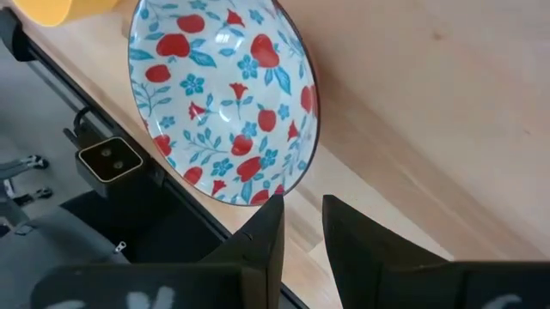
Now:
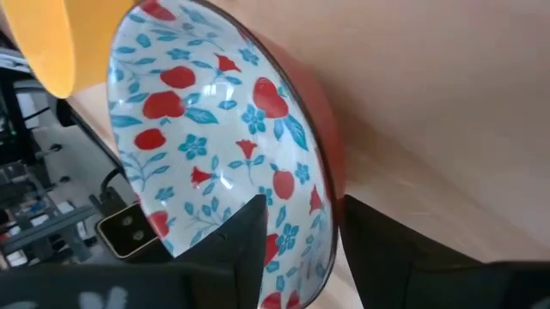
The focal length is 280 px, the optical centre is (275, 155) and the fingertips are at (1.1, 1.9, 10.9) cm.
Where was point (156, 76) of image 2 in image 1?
[174, 20]
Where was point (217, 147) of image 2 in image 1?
[213, 87]
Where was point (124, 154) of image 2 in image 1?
[135, 83]
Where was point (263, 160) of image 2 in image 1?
[251, 100]
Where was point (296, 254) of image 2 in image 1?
[277, 167]
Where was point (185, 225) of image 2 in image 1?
[184, 147]
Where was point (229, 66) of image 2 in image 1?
[235, 21]
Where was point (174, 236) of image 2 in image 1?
[176, 155]
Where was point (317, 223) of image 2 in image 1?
[294, 145]
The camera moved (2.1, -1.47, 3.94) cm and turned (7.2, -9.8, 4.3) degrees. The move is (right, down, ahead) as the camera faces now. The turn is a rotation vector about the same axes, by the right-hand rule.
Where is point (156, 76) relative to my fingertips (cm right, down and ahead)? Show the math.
In image 1: (174, 20)
Lens distortion: small
Without the rotation = (174, 20) rotated by (-7.2, 9.8, -4.3) degrees = (221, 72)
Shift in x = 221 - 156 = 65 px
Pixels from centre = 221 - 275 = -54 px
Depth = (focal length * move right - pixels from centre * move ahead) / shift = (280 * 2.1 - (-54) * 3.94) / 65 = (588 - (-212.76)) / 65 = 800.76 / 65 = 12.3 cm
Right of the camera = (x - centre x) * depth / focal length = (156 - 275) * 12.3 / 280 = -5.2 cm
Down from the camera = (y - centre y) * depth / focal length = (76 - 155) * 12.3 / 280 = -3.5 cm
From the fingertips = (right, down, depth) - fingertips = (-5.2, -3.5, 12.3) - (1.1, 1.9, 10.9) = (-6.3, -5.4, 1.4) cm
If I closed now, would that point be between the fingertips? no
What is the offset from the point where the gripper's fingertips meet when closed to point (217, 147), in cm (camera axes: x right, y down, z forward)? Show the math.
In image 1: (213, 87)
Lens distortion: small
Without the rotation = (213, 87) rotated by (-7.2, 9.8, -4.3) degrees = (259, 127)
Shift in x = 259 - 217 = 42 px
Pixels from centre = 259 - 275 = -16 px
Depth = (focal length * move right - pixels from centre * move ahead) / shift = (280 * 2.1 - (-16) * 3.94) / 42 = (588 - (-63.04)) / 42 = 651.04 / 42 = 15.5 cm
Right of the camera = (x - centre x) * depth / focal length = (217 - 275) * 15.5 / 280 = -3.2 cm
Down from the camera = (y - centre y) * depth / focal length = (147 - 155) * 15.5 / 280 = -0.4 cm
From the fingertips = (right, down, depth) - fingertips = (-3.2, -0.4, 15.5) - (1.1, 1.9, 10.9) = (-4.3, -2.3, 4.6) cm
If I closed now, would that point be between the fingertips? no
